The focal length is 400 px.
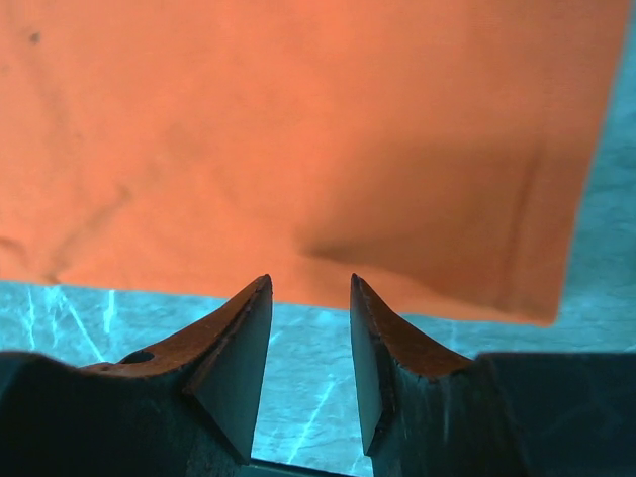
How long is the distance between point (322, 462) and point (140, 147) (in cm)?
21.1

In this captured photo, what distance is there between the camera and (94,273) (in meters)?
0.205

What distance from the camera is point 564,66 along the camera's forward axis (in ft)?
0.366

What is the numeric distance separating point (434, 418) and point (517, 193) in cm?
10.8

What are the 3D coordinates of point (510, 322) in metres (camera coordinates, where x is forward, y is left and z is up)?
(0.162, -0.079, -0.035)

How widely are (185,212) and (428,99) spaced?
0.355 feet

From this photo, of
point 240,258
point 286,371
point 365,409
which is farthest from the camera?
point 286,371

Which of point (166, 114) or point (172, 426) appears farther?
point (166, 114)

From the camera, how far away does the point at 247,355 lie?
107mm

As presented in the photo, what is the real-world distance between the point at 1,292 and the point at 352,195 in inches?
8.67

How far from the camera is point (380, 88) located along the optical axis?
0.413ft

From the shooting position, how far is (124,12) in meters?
0.134

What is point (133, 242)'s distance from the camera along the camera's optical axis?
7.38 inches

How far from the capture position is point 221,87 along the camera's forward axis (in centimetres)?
13.9

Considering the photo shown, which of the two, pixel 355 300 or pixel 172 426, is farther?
pixel 355 300

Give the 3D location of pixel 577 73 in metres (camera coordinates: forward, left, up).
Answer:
(0.112, -0.075, 0.048)

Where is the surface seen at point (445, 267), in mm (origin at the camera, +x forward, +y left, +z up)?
(154, -50, -11)

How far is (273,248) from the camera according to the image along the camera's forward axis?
6.70 inches

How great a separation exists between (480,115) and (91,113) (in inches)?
5.72

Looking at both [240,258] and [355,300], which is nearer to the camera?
[355,300]

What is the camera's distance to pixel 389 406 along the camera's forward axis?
6.1 cm

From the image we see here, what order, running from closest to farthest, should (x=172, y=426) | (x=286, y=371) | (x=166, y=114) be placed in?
1. (x=172, y=426)
2. (x=166, y=114)
3. (x=286, y=371)
